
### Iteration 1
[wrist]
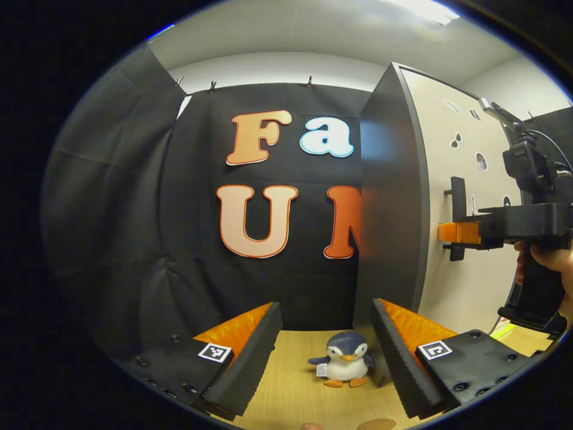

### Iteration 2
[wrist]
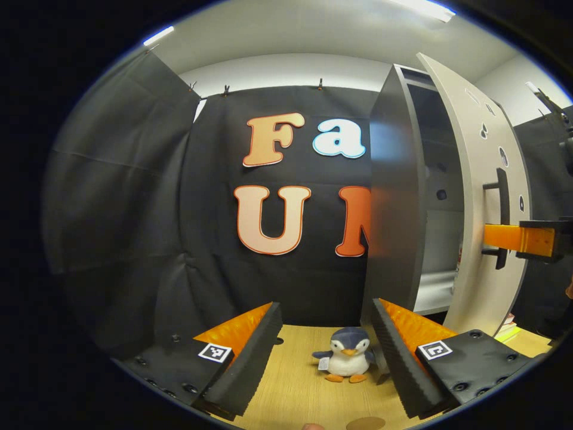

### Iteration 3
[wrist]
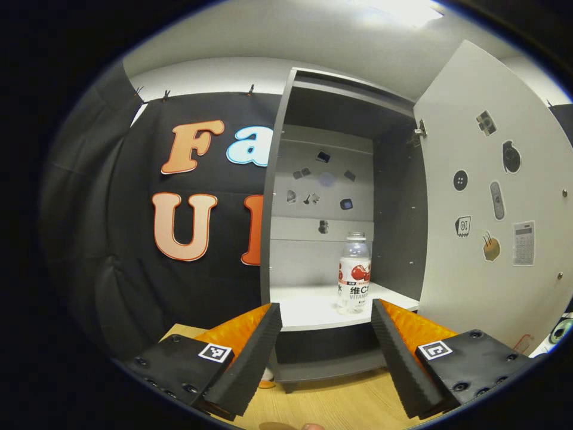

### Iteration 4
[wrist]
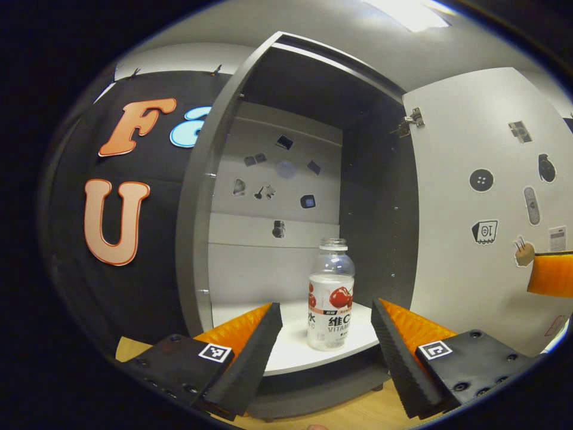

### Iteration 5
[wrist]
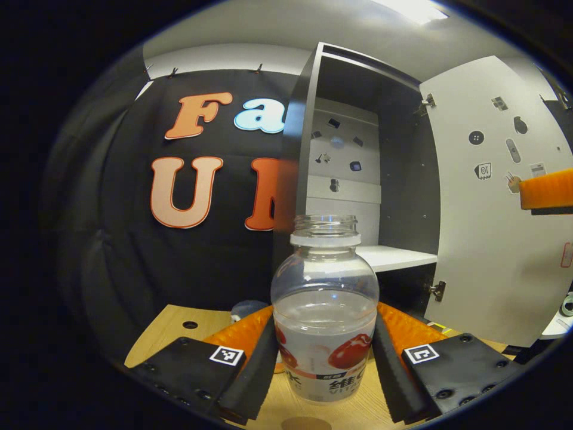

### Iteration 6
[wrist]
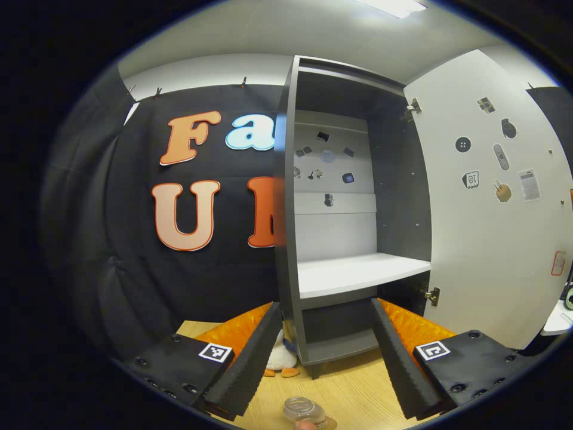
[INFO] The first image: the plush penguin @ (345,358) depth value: 12.0 inches.
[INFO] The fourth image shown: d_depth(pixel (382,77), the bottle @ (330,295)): 3.4 inches.
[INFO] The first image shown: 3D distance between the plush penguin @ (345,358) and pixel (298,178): 27.6 inches.
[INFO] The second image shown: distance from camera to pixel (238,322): 4.3 inches.
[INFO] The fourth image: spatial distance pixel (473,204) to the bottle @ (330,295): 10.5 inches.
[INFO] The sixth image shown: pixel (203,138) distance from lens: 30.0 inches.
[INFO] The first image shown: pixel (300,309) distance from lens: 27.9 inches.
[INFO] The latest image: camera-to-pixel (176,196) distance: 28.1 inches.
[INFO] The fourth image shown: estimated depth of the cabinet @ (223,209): 17.2 inches.
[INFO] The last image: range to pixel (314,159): 25.2 inches.
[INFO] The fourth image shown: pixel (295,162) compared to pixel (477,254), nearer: Pixel (477,254).
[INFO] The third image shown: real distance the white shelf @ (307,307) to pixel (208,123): 37.8 inches.
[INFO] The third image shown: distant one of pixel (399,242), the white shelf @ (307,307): Pixel (399,242).
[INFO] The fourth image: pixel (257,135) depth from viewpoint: 19.3 inches.
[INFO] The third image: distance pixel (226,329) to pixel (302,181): 22.5 inches.
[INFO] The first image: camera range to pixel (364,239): 21.4 inches.
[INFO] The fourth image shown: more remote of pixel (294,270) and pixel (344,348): Pixel (294,270).
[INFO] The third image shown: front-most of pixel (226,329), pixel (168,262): Pixel (226,329).
